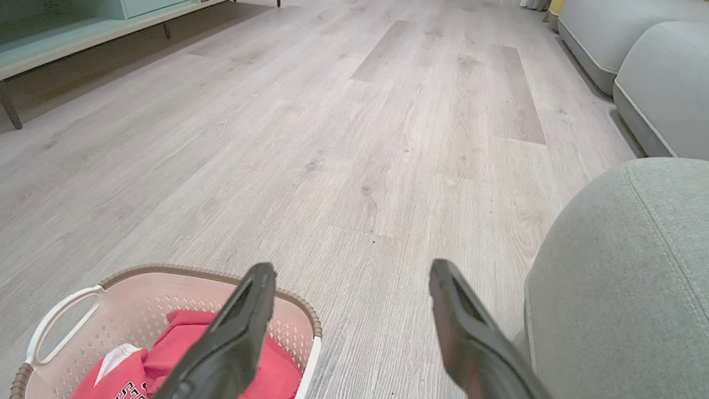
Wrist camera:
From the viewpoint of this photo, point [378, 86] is 163 centimeters away.
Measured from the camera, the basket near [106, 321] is 50 centimeters away.
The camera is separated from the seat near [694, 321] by 28 centimeters.
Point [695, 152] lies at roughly 94 centimeters from the camera.
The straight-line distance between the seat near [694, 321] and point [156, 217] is 89 centimeters.
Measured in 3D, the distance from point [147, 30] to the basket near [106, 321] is 205 centimeters.
